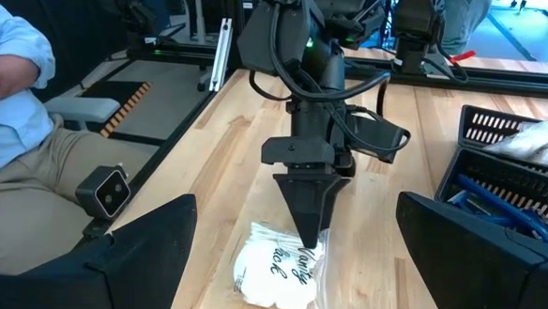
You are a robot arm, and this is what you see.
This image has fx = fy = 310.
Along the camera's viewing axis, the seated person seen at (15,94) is 66.7 centimetres out.
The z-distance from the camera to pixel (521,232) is 31.8 centimetres.
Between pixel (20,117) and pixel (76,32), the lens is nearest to pixel (20,117).
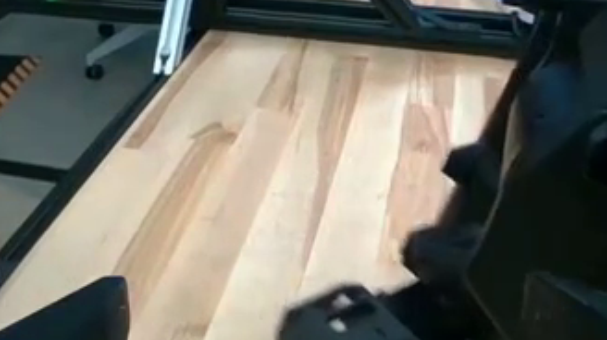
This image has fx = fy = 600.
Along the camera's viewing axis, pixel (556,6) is 16.2 centimetres out.
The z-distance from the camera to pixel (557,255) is 13.0 centimetres.
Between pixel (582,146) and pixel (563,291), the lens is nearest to pixel (563,291).
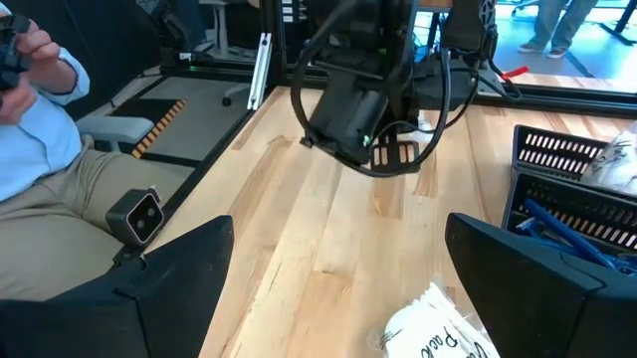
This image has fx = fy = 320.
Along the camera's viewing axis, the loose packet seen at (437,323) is 26.8 centimetres out.
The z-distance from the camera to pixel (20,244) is 58.4 centimetres.
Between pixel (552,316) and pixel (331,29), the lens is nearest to pixel (552,316).
